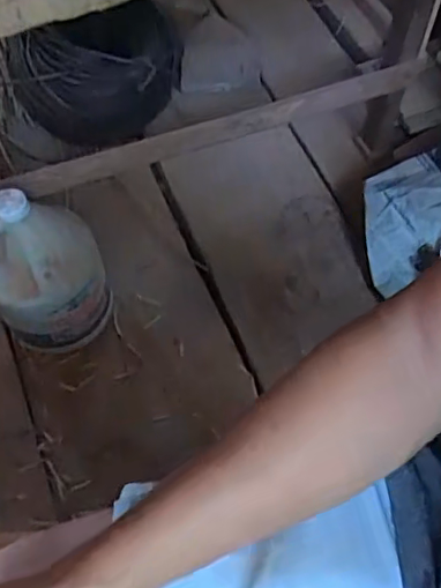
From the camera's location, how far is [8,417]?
0.92 m

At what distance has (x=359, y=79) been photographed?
36.54 inches

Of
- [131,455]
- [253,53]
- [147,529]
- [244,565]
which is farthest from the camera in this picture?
[253,53]

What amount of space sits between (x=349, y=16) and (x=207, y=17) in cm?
36.4

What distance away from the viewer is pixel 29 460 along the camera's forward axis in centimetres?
91.1

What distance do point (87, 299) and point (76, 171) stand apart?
174 millimetres

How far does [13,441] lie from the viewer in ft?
3.00

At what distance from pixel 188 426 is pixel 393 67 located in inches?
24.21

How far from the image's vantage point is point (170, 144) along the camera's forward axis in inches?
34.46

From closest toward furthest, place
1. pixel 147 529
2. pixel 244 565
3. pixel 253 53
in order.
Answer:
1. pixel 147 529
2. pixel 244 565
3. pixel 253 53

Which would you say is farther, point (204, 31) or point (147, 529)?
point (204, 31)

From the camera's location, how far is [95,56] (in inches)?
39.67

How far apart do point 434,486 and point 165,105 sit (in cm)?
91.7

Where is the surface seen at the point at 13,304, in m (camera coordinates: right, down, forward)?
(-0.263, 0.011, 0.849)

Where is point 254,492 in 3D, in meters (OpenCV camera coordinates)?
(0.019, 0.105, 0.360)

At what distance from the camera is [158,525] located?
1.153 ft

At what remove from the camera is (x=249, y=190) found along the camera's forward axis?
1001 millimetres

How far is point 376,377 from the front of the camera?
364mm

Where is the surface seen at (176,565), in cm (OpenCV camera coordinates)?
(-2.2, 13.8, 35.6)

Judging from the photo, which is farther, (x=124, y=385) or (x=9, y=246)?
(x=124, y=385)

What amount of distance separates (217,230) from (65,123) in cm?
33.0

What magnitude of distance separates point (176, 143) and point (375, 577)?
627mm
